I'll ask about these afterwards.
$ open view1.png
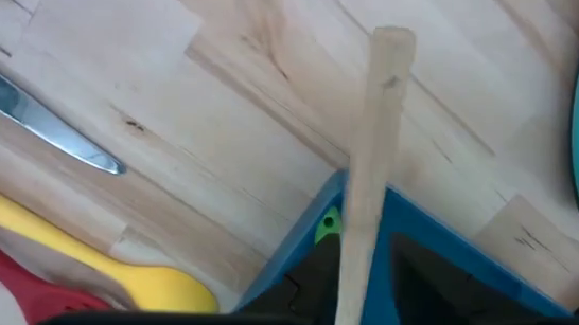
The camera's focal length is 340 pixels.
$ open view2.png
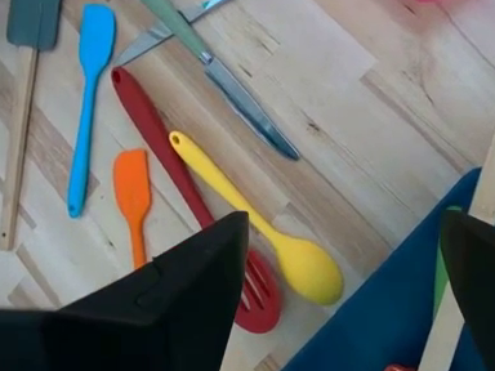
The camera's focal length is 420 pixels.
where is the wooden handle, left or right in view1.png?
right
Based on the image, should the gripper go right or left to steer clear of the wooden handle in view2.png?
right
